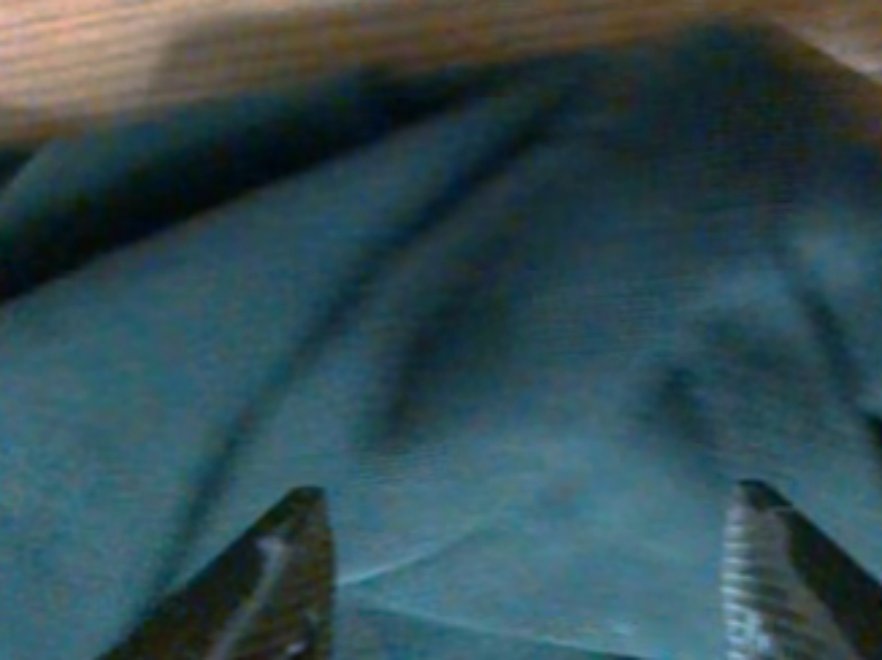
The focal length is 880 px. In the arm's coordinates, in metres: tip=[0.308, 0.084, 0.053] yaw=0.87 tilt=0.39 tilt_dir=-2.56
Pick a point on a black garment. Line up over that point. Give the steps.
Black garment: pixel (528, 296)
Spot straight below the gripper: (635, 371)
Offset right in the picture ≈ -0.018 m
Offset up in the picture ≈ 0.009 m
Picture right, in the arm's axes = (cos(yaw), sin(yaw)) = (cos(0.87), sin(0.87)) = (0.645, 0.764)
Picture up, in the arm's axes = (-sin(yaw), cos(yaw)) = (-0.764, 0.645)
Move = offset right × picture right + offset up × picture up = -0.018 × (0.645, 0.764) + 0.009 × (-0.764, 0.645) = (-0.018, -0.008) m
New position = tip + move = (0.308, 0.084) + (-0.018, -0.008) = (0.290, 0.076) m
Length of the move = √((-0.018)² + (-0.008)²) = 0.01970 m
Lined up to begin with (within 0.02 m)? 0.01970 < 0.02, so yes
